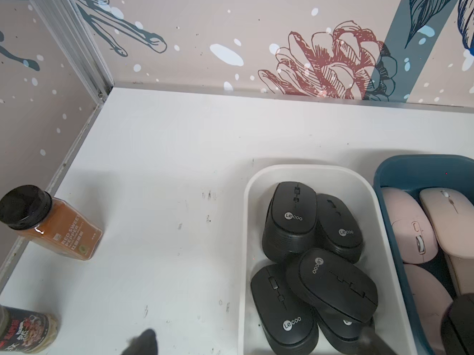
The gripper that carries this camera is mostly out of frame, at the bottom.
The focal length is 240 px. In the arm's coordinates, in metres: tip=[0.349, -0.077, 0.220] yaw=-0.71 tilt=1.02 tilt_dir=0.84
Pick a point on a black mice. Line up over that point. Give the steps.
Black mice: at (287, 319)
Spot straight below the gripper: (250, 352)
Gap right in the picture ≈ 0.039 m
Gap up in the picture ≈ 0.028 m
Picture right, in the arm's axes = (cos(yaw), sin(yaw)) = (cos(-0.71), sin(-0.71)) = (0.758, -0.652)
Picture up, in the arm's axes = (-sin(yaw), cos(yaw)) = (0.652, 0.758)
Move = gap right · picture right + gap up · picture up = 0.039 · (0.758, -0.652) + 0.028 · (0.652, 0.758) = (0.048, -0.004) m
New position = tip + move = (0.349, -0.077) + (0.048, -0.004) = (0.397, -0.081) m
Distance to move = √(0.048² + (-0.004)²) = 0.048 m
Lined up before moving (within 0.02 m)? 0.048 ≥ 0.02, so no
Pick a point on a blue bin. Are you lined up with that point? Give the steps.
Blue bin: at (431, 168)
Spot straight below the gripper: (250, 352)
Gap right in the picture ≈ 0.249 m
Gap up in the picture ≈ 0.206 m
Picture right, in the arm's axes = (cos(yaw), sin(yaw)) = (cos(-0.71), sin(-0.71)) = (0.758, -0.652)
Picture up, in the arm's axes = (-sin(yaw), cos(yaw)) = (0.652, 0.758)
Move = gap right · picture right + gap up · picture up = 0.249 · (0.758, -0.652) + 0.206 · (0.652, 0.758) = (0.323, -0.006) m
New position = tip + move = (0.349, -0.077) + (0.323, -0.006) = (0.672, -0.083) m
Distance to move = √(0.323² + (-0.006)²) = 0.323 m
Lined up (within 0.02 m)? 0.323 ≥ 0.02, so no
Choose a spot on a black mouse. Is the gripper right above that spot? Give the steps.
Black mouse: at (292, 212)
Spot straight below the gripper: (250, 352)
Gap right in the picture ≈ 0.046 m
Gap up in the picture ≈ 0.132 m
Picture right, in the arm's axes = (cos(yaw), sin(yaw)) = (cos(-0.71), sin(-0.71)) = (0.758, -0.652)
Picture up, in the arm's axes = (-sin(yaw), cos(yaw)) = (0.652, 0.758)
Move = gap right · picture right + gap up · picture up = 0.046 · (0.758, -0.652) + 0.132 · (0.652, 0.758) = (0.121, 0.070) m
New position = tip + move = (0.349, -0.077) + (0.121, 0.070) = (0.470, -0.007) m
Distance to move = √(0.121² + 0.070²) = 0.140 m
Lined up (within 0.02 m)? 0.140 ≥ 0.02, so no
